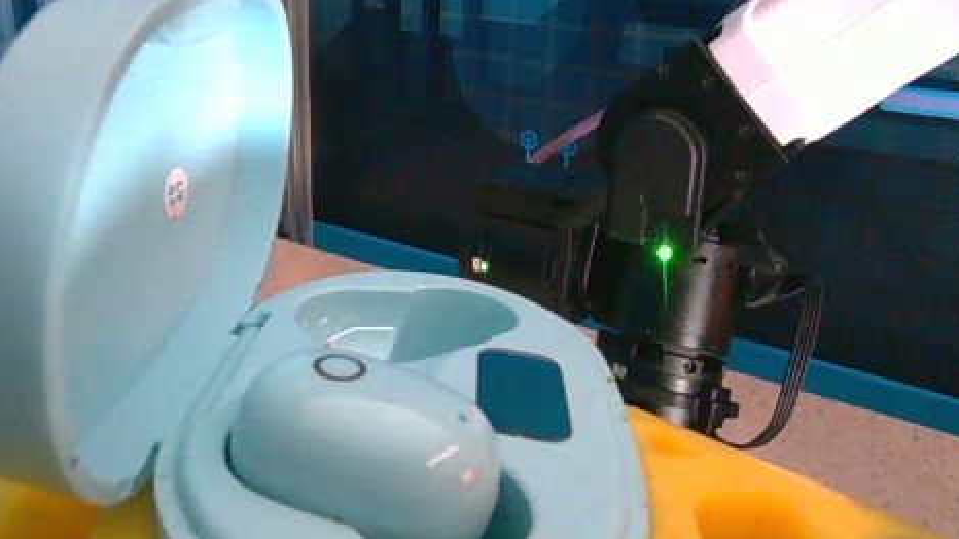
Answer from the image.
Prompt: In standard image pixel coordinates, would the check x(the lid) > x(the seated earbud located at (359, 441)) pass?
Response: No

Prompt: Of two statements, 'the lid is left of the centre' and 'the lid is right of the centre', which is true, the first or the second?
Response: The first

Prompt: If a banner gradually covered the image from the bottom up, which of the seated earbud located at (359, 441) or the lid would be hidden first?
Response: The seated earbud

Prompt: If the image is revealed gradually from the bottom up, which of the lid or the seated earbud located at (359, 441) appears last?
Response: The lid

